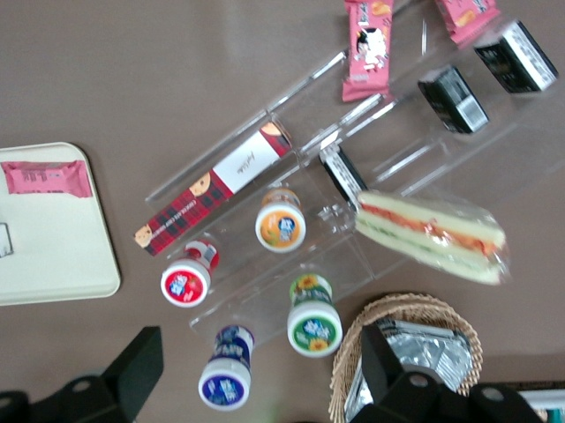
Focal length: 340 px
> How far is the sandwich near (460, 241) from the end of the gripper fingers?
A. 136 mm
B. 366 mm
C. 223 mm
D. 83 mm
C
